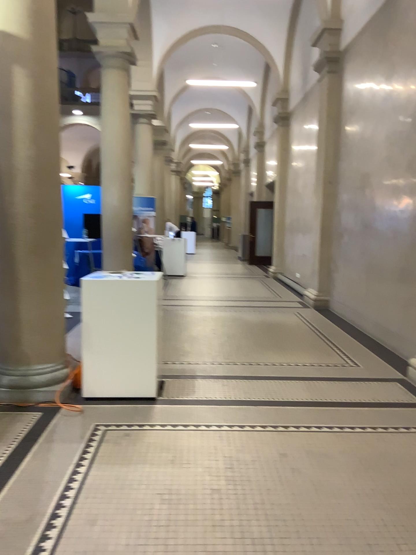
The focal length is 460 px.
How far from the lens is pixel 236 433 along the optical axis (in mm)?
3188

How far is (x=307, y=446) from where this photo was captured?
3.01 m

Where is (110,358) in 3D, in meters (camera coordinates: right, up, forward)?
(-0.78, -0.70, 3.71)

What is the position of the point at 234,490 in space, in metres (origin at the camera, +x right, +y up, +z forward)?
(0.15, -1.19, 2.51)

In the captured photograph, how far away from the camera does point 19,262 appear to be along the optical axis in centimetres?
360

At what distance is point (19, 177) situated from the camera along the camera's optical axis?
3.53 m

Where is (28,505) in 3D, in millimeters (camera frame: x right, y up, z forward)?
(-905, -1181, 2324)

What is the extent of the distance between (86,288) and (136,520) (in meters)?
1.89

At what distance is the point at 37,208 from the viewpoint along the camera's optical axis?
362cm

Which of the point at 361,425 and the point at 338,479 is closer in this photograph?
the point at 338,479

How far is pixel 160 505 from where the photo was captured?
7.77 feet

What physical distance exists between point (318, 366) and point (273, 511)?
247 centimetres

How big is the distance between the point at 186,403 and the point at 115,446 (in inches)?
34.1

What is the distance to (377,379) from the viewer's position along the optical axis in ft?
14.1

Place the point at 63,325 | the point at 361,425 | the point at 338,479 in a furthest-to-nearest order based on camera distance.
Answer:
the point at 63,325, the point at 361,425, the point at 338,479

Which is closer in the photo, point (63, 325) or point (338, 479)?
point (338, 479)

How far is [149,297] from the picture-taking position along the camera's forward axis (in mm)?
3693

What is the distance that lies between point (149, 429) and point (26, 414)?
3.15ft

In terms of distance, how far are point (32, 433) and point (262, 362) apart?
241 centimetres

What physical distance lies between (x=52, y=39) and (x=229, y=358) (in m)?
3.34

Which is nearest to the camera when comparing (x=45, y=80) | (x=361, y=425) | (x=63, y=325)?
(x=361, y=425)

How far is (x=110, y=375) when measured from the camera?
3.73 metres
